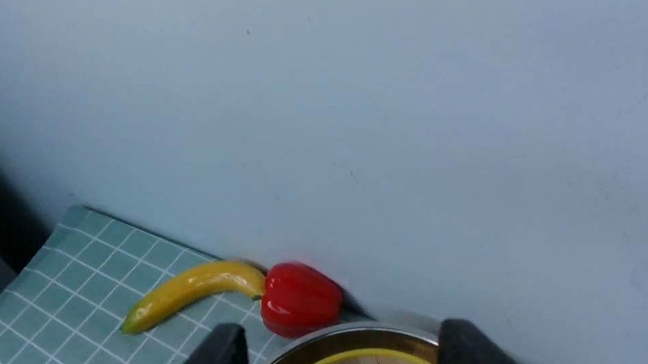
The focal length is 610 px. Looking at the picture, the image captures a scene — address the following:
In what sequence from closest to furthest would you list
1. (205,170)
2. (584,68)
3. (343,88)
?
(584,68) < (343,88) < (205,170)

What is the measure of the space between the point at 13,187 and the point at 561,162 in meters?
0.92

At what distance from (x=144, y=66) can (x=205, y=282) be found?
28.7cm

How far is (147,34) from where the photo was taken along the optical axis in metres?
0.47

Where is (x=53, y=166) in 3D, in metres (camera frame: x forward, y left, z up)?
(0.832, 0.366, 0.020)

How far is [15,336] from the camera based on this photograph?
2.489 ft

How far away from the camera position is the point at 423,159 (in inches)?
16.39

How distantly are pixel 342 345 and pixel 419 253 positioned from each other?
115 mm

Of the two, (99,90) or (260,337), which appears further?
(260,337)

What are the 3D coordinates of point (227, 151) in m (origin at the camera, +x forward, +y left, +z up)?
(0.552, 0.087, 0.027)

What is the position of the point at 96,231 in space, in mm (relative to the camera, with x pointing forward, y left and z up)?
(856, 317, -69)

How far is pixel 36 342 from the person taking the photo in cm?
74.6

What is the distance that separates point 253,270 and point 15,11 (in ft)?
1.15

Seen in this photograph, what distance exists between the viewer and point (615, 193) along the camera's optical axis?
1.161 ft

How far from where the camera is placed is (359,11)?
346 mm

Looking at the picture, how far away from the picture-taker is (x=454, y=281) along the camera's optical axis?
0.52m

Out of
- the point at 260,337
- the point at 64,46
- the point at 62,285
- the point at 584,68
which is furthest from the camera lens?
the point at 62,285

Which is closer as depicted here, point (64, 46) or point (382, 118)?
point (382, 118)

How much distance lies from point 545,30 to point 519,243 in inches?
7.37

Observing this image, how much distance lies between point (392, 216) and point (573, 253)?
0.457ft

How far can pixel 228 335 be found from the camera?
106mm

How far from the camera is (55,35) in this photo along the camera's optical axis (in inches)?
21.60

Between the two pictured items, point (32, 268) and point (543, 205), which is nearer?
point (543, 205)
